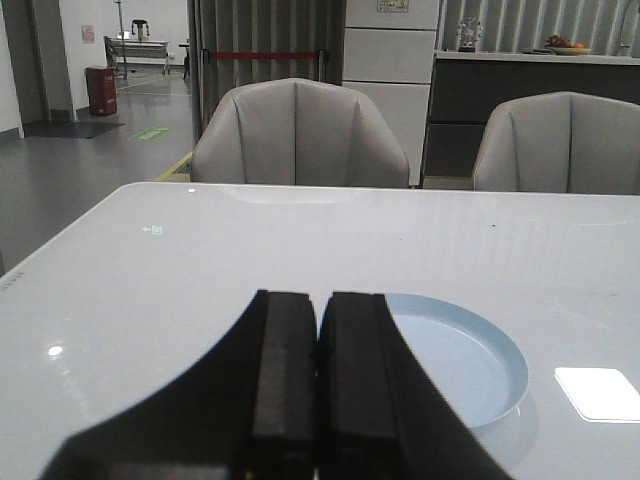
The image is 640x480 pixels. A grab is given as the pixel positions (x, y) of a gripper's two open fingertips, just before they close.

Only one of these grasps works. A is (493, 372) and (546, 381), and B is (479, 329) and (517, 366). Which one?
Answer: A

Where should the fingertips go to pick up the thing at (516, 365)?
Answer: [[478, 357], [515, 336]]

